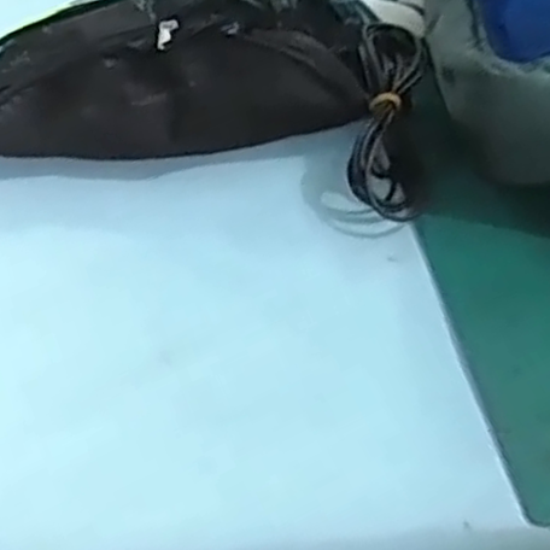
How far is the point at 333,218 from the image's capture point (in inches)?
23.01

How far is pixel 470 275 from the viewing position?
0.549 m

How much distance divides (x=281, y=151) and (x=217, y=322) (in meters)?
0.143

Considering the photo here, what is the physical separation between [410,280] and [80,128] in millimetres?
231

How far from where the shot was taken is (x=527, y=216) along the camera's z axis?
0.599 meters

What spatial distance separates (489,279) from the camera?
0.548m

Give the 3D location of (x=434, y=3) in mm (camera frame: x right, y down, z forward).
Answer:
(115, -194, 649)

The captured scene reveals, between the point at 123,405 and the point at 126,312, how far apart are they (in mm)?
57

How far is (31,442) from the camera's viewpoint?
1.538 feet

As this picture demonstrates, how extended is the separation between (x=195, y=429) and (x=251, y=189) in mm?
169

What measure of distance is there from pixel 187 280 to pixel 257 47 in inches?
6.49

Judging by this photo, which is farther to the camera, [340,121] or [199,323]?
[340,121]

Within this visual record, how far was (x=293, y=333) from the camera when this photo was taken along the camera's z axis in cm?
52.1

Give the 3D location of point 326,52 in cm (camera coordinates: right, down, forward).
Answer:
(3.4, -14.4, 58.4)

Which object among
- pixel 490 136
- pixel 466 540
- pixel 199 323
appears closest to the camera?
pixel 466 540

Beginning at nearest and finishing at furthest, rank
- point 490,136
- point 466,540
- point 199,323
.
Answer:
point 466,540 → point 199,323 → point 490,136

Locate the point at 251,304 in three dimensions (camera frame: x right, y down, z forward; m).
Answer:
(-0.014, 0.016, 0.530)

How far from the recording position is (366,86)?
600mm

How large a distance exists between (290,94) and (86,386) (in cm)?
23.6

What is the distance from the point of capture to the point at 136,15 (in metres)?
0.644

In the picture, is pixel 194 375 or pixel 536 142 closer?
pixel 194 375

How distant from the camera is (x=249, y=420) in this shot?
488 mm

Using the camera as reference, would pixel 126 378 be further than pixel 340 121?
No
